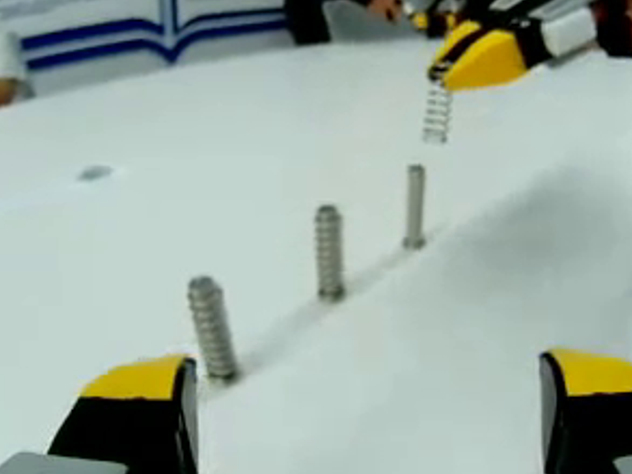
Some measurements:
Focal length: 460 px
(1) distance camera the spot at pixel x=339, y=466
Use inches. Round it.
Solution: 7 inches or so.
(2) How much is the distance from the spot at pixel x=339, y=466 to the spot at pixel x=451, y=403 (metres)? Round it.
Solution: I get 0.06 metres.
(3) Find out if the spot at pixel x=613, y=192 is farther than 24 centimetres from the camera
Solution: yes
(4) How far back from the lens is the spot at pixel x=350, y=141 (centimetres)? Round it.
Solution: Roughly 51 centimetres.
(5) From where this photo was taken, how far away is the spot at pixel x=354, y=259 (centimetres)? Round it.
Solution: Estimated at 30 centimetres.
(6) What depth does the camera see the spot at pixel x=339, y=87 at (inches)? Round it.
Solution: Depth: 30 inches.
